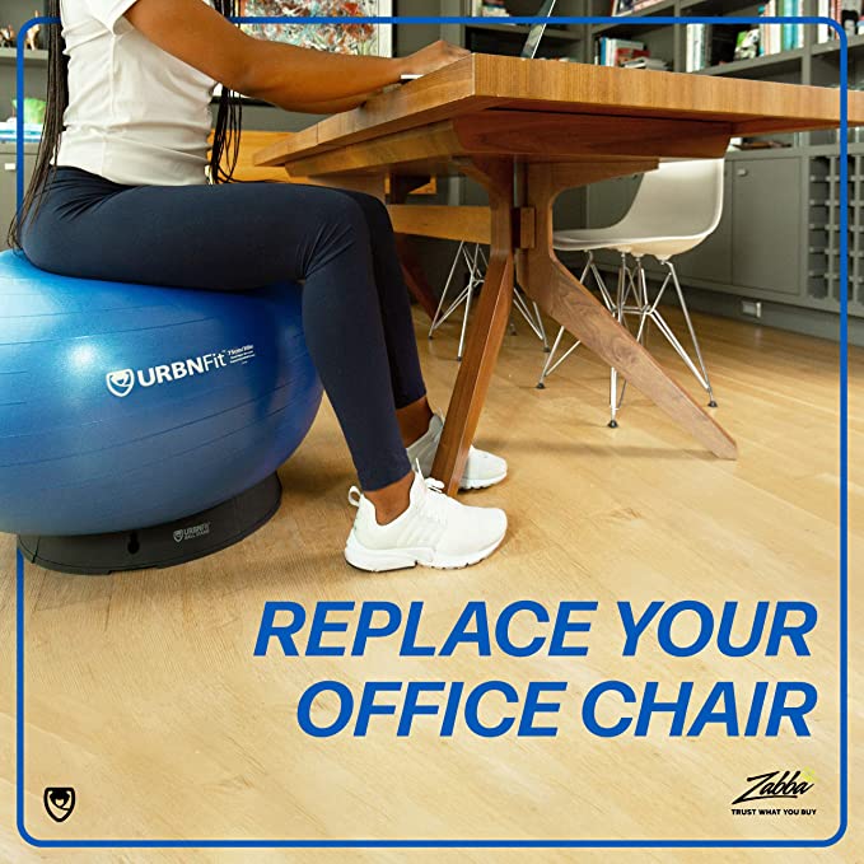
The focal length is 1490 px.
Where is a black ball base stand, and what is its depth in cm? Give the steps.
Location: (158, 538)
Opposite edges: (31, 561), (278, 508)
Span in the image = sqrt((278 - 31)^2 + (561 - 508)^2) = 253 px
Real span ≈ 43.7 cm
Distance = focal length * real span / span in the image = 1490 * 43.7 / 253 = 257.4 cm
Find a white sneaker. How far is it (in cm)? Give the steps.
Location: (424, 532)
Opposite edges: (348, 538), (505, 527)
Span in the image = sqrt((505 - 348)^2 + (538 - 527)^2) = 157 px
Real span ≈ 26.7 cm
Distance = focal length * real span / span in the image = 1490 * 26.7 / 157 = 253.4 cm
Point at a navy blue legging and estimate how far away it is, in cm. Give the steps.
Location: (256, 260)
Opposite edges: (57, 172), (416, 359)
Span in the image = sqrt((416 - 57)^2 + (359 - 172)^2) = 405 px
Real span ≈ 65.1 cm
Distance = focal length * real span / span in the image = 1490 * 65.1 / 405 = 239.5 cm
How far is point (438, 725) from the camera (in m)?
2.07
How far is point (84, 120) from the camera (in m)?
2.44
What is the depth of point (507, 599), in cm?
240.2
